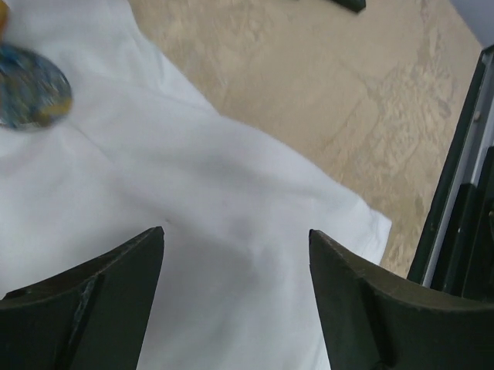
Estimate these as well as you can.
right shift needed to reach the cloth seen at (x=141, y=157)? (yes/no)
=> No
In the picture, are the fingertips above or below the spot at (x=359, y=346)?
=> The fingertips appear above the spot at (x=359, y=346) in the picture.
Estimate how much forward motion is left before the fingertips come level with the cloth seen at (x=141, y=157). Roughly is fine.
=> Measured along the approach axis, the fingertips are short of the cloth seen at (x=141, y=157) by 4 cm.
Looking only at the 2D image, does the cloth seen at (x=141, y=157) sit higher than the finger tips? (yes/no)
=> Yes.
